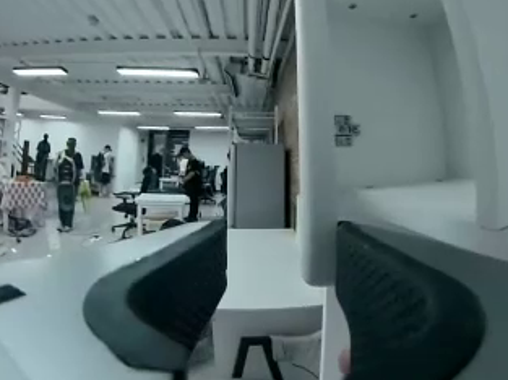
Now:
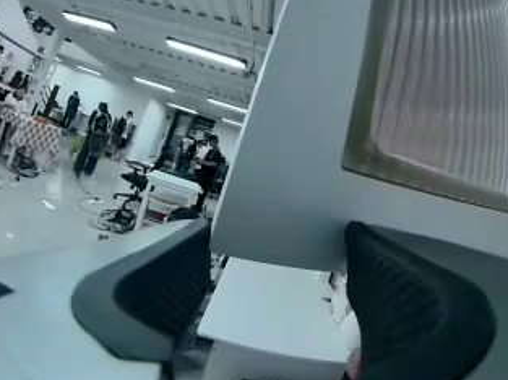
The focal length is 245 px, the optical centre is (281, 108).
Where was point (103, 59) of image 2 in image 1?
[63, 102]
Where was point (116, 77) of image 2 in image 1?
[80, 116]
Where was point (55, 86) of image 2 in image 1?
[25, 142]
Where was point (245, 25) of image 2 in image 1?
[186, 36]
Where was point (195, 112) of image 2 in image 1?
[167, 128]
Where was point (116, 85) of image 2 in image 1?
[83, 123]
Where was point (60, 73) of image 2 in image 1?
[27, 128]
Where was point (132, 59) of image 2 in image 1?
[91, 94]
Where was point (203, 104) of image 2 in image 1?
[172, 118]
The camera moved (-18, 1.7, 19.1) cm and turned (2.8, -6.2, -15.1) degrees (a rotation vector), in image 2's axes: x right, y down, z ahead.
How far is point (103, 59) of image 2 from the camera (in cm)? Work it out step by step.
In image 1: (63, 102)
Lens distortion: too large to triangulate
Depth by eye ≈ 377.4 cm
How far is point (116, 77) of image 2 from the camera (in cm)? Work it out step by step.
In image 1: (80, 116)
Lens distortion: too large to triangulate
Depth by eye ≈ 406.2 cm
